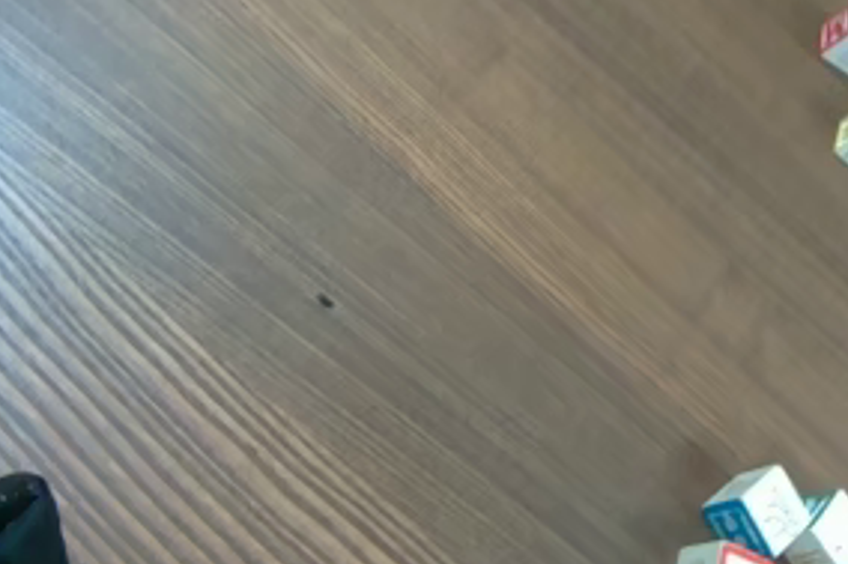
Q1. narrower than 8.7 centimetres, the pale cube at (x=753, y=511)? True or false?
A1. true

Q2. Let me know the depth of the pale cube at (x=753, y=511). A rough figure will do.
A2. The camera is 42 centimetres from the pale cube at (x=753, y=511).

